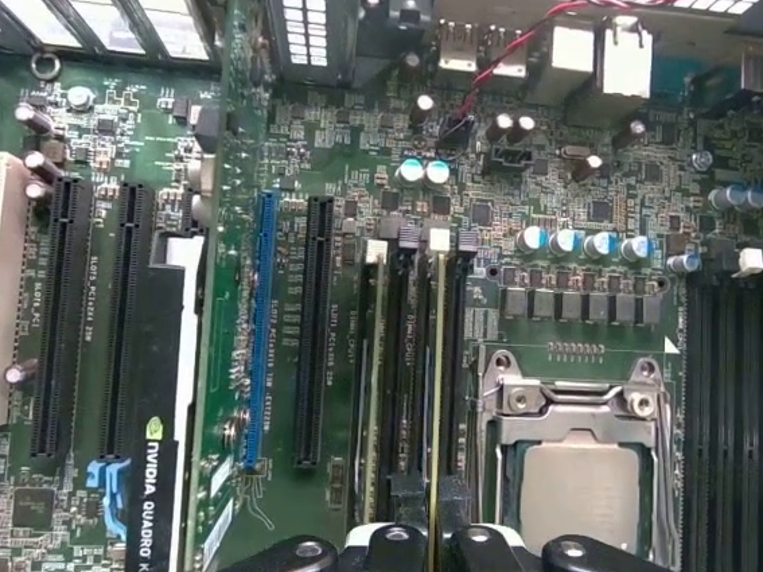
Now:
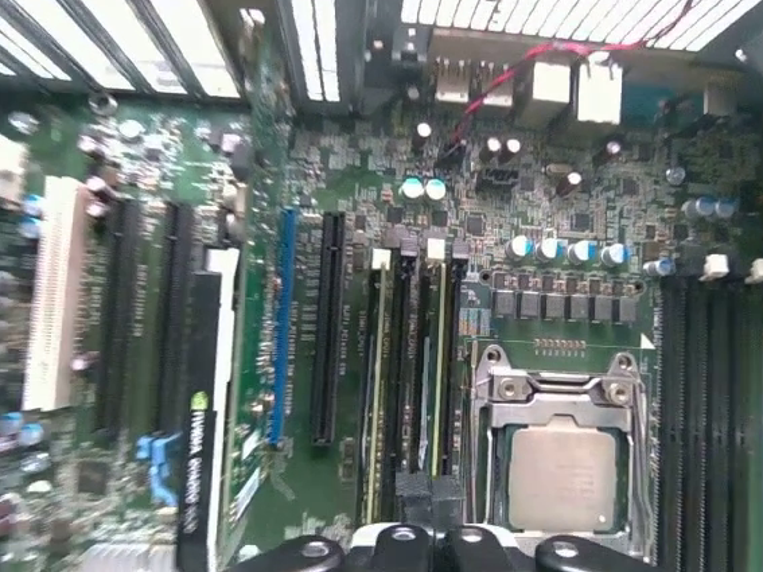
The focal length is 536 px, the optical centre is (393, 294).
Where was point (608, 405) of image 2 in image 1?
[630, 418]
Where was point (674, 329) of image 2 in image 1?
[701, 331]
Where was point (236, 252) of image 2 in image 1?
[201, 240]
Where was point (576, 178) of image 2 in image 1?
[596, 161]
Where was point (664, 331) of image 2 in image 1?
[688, 334]
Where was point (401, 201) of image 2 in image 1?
[398, 185]
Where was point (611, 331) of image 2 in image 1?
[632, 334]
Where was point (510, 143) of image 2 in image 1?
[523, 120]
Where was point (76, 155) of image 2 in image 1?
[12, 126]
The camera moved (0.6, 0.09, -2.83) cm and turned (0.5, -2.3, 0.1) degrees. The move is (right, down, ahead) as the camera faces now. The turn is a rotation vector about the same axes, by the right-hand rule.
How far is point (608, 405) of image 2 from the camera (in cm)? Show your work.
In image 1: (630, 418)
Lens distortion: small
Without the rotation = (630, 418) rotated by (-0.5, 2.3, -0.1) degrees = (657, 425)
Disparity in x = 657 - 608 = 49 px
Pixels from centre = 657 - 393 = 264 px
Depth = (focal length × move right - pixels from centre × move ahead) / disparity = (536 × 0.6 - 264 × (-2.83)) / 49 = (321.6 - (-747.12)) / 49 = 1068.72 / 49 = 21.8 cm
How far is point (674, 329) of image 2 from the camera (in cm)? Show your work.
In image 1: (701, 331)
Lens distortion: small
Without the rotation = (701, 331) rotated by (-0.5, 2.3, -0.1) degrees = (731, 336)
Disparity in x = 731 - 674 = 57 px
Pixels from centre = 731 - 393 = 338 px
Depth = (focal length × move right - pixels from centre × move ahead) / disparity = (536 × 0.6 - 338 × (-2.83)) / 57 = (321.6 - (-956.54)) / 57 = 1278.14 / 57 = 22.4 cm
